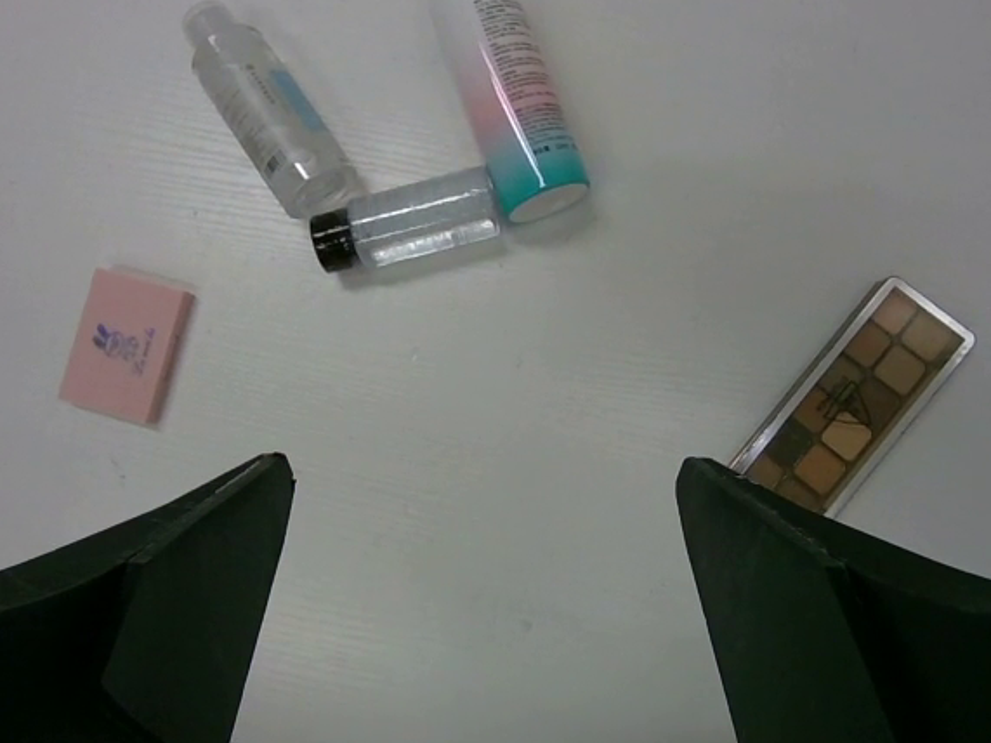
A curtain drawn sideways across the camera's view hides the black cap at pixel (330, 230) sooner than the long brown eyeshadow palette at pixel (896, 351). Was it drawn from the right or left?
Left.

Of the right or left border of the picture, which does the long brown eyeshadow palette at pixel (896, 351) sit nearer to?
Right.

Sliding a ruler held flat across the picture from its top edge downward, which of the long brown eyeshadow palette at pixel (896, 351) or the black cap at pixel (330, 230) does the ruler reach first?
The black cap.

